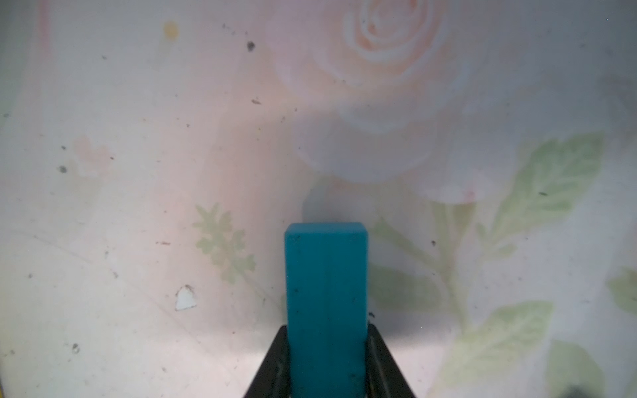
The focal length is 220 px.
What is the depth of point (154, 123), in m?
0.094
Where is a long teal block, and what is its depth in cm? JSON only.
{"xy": [326, 249], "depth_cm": 7.6}
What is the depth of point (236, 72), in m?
0.091
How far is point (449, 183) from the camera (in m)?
0.095
